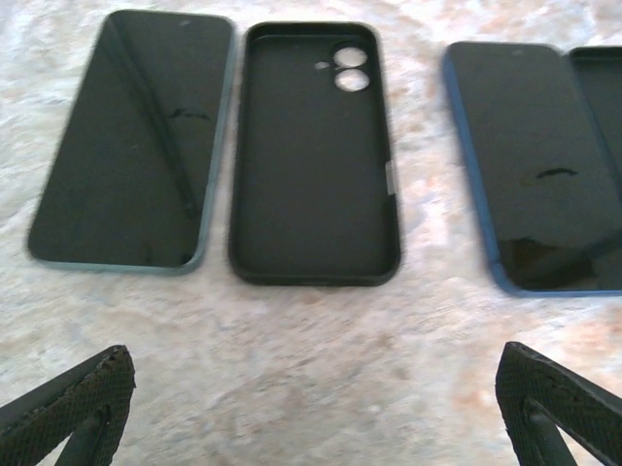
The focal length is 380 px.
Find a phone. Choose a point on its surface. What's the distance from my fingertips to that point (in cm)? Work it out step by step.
Where the fingertips would meet: at (315, 365), depth ≈ 9.6 cm
Phone: at (126, 203), depth ≈ 15.9 cm
Ahead = object depth − fingertip depth = 15.9 − 9.6 = 6.3 cm
Right of the fingertips ≈ -7.8 cm
Down from the fingertips ≈ -4.6 cm
Straight-line distance = √(ahead² + right² + down²) = √(6.3² + (-7.8)² + (-4.6)²) = 11.0 cm
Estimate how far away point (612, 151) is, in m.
0.193
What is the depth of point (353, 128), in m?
0.190
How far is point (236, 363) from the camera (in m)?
0.144
